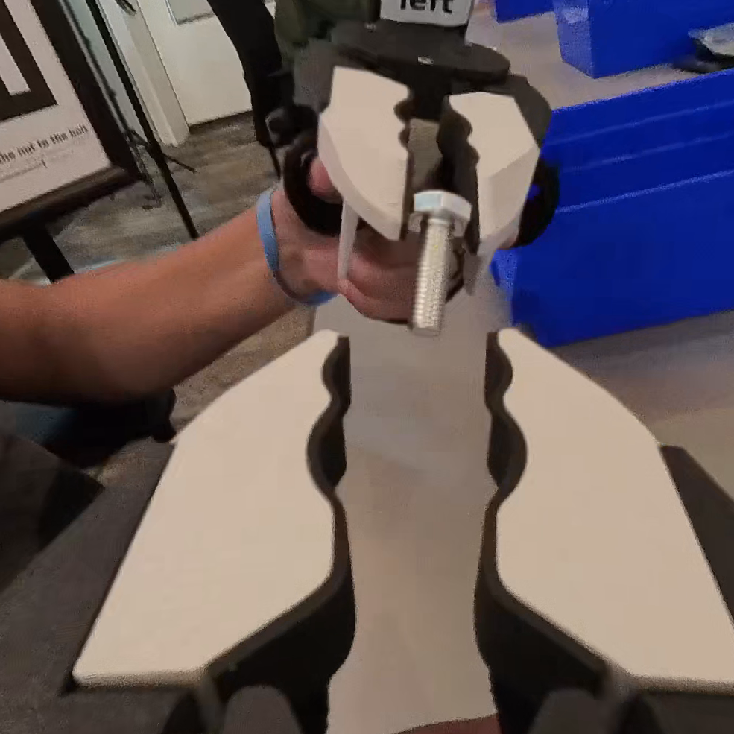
- How far into the scene is the bolt seen at (433, 263), counting from the camera in centimetres? No need to be exact.
- Approx. 16 centimeters.
- For this photo, is the point at (639, 284) or the point at (222, 599) closer to the camera?
- The point at (222, 599).
- Let me know the depth of the point at (171, 663). (Unit: centimetres) No need to be exact.
- Approx. 6 centimeters.
